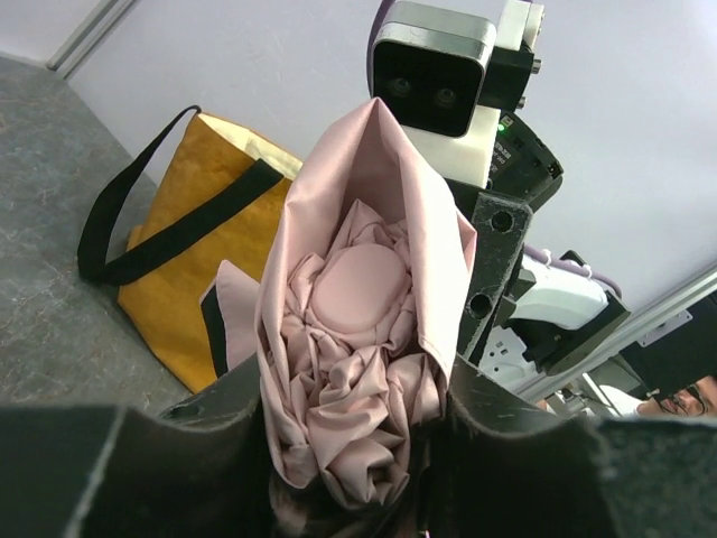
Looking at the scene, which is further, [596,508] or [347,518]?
[347,518]

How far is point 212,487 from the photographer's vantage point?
0.184 feet

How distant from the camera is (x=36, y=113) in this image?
626 millimetres

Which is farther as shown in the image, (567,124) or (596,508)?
(567,124)

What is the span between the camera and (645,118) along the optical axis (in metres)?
0.73

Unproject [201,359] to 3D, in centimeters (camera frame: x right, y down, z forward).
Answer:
(-19.7, 10.7, 52.4)

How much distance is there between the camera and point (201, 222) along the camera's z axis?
0.47m

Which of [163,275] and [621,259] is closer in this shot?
[163,275]

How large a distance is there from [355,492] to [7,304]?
464 mm

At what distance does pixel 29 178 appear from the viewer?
532 mm

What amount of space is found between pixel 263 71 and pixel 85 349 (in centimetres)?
55.1

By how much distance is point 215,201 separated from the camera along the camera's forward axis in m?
0.46

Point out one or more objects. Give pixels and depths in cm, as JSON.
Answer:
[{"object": "tote bag", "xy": [168, 258], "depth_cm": 47.9}, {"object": "crumpled pink fabric", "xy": [359, 303], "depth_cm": 9.4}]

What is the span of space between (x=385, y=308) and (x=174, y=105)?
84.4cm

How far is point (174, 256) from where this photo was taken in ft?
1.57

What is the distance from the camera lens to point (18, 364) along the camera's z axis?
1.239 ft

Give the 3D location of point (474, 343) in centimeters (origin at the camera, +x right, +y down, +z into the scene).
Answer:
(4.0, 2.7, 16.1)

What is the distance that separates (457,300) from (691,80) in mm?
863
